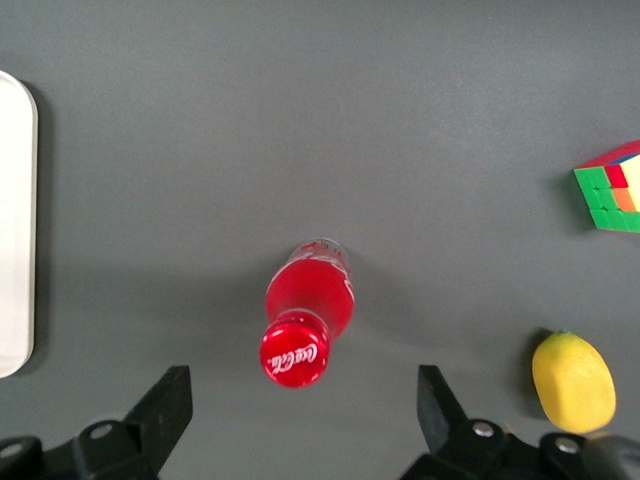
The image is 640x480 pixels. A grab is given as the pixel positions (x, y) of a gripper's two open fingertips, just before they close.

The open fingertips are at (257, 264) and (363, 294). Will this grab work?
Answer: No

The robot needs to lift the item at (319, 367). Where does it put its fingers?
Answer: [[247, 319], [352, 341]]

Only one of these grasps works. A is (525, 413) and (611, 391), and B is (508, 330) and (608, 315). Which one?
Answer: A

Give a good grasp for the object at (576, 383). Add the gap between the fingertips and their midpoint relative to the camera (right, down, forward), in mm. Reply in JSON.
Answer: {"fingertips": [[515, 393], [613, 373]], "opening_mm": 84, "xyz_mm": [205, 123, 327]}

